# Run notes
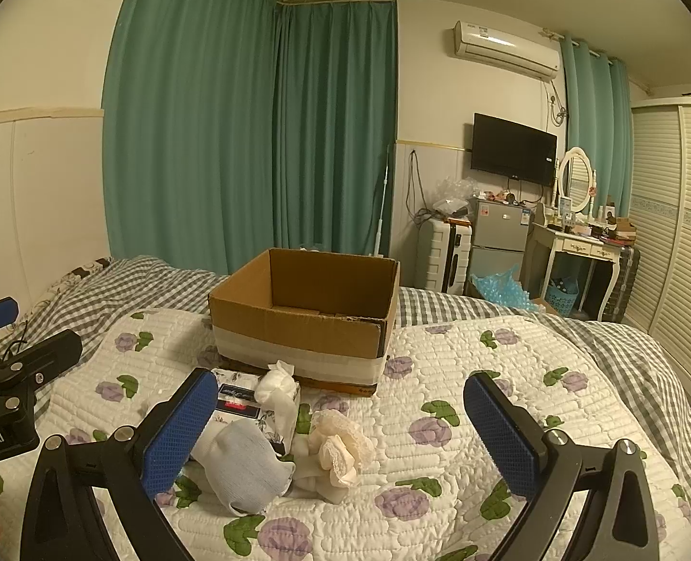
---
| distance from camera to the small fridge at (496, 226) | 1629mm |
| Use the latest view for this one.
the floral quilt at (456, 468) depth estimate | 230mm |
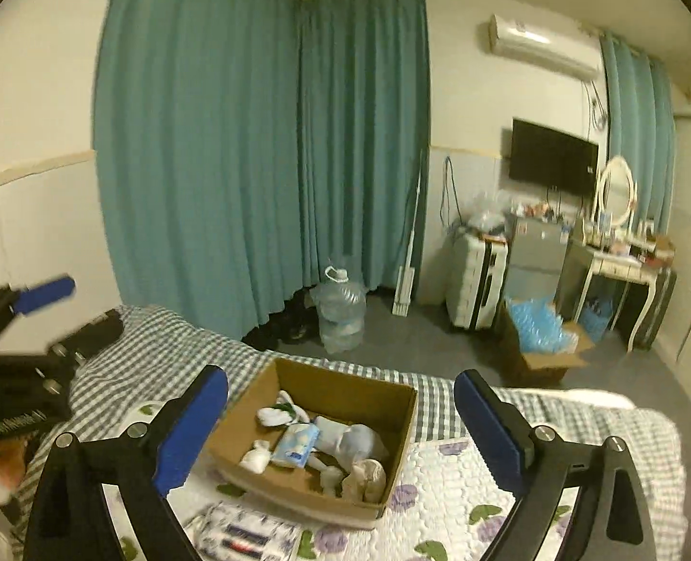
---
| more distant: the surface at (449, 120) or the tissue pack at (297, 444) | the surface at (449, 120) |
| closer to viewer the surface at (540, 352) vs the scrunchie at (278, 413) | the scrunchie at (278, 413) |
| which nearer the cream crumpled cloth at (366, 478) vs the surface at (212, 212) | the cream crumpled cloth at (366, 478) |
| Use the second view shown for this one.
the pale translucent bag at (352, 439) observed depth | 343mm |
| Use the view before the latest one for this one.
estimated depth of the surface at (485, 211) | 1612mm |
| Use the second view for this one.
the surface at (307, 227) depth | 2016mm |
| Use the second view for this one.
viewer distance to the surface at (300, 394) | 422mm |
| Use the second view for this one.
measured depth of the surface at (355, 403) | 394mm |
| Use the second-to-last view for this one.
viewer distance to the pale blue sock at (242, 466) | 184mm |
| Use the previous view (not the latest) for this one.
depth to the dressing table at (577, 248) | 1522mm |
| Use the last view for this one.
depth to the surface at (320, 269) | 2165mm |
